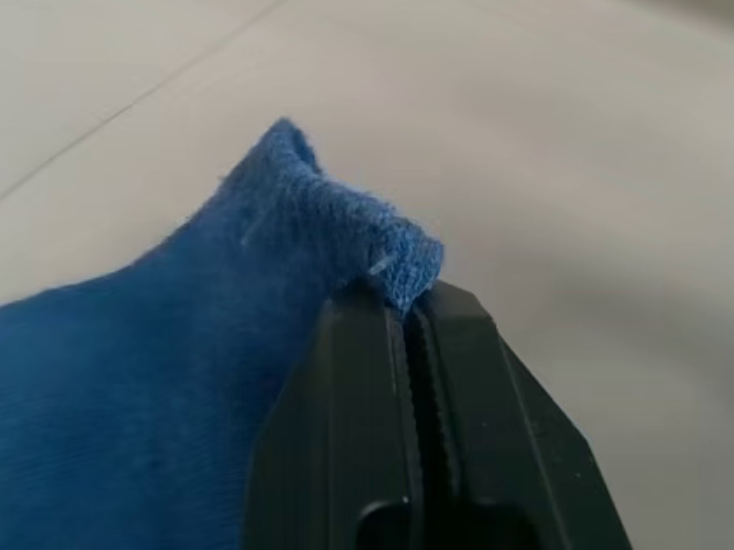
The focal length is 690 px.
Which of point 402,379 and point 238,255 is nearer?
point 402,379

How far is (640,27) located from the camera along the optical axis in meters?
0.248

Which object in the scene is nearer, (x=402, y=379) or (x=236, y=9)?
(x=402, y=379)

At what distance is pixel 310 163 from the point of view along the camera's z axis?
11.7cm

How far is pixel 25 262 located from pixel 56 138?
5.4 centimetres

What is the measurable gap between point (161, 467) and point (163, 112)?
0.452ft

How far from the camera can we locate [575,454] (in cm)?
6.6

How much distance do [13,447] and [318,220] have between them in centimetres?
8.2

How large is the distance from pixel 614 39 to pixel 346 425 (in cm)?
22.2

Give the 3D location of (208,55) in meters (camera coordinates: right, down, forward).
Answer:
(-0.057, -0.079, 0.240)

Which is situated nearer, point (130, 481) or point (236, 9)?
point (130, 481)

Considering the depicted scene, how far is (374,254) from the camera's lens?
0.286ft

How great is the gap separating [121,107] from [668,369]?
0.181 meters

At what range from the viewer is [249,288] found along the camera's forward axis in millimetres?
117

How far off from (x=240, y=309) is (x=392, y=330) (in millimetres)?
47

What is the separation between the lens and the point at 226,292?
123 mm

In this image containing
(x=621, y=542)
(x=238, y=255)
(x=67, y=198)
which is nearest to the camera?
(x=621, y=542)

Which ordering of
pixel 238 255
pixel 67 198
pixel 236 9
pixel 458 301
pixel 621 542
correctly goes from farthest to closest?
pixel 236 9
pixel 67 198
pixel 238 255
pixel 458 301
pixel 621 542

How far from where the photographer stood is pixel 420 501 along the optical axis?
60 mm

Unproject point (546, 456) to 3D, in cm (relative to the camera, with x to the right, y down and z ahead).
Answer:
(1.6, 1.7, 6.5)

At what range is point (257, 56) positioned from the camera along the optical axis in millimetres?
239

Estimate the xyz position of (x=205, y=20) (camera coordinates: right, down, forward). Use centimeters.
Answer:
(-6.1, -9.7, 25.2)

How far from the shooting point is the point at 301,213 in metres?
0.104
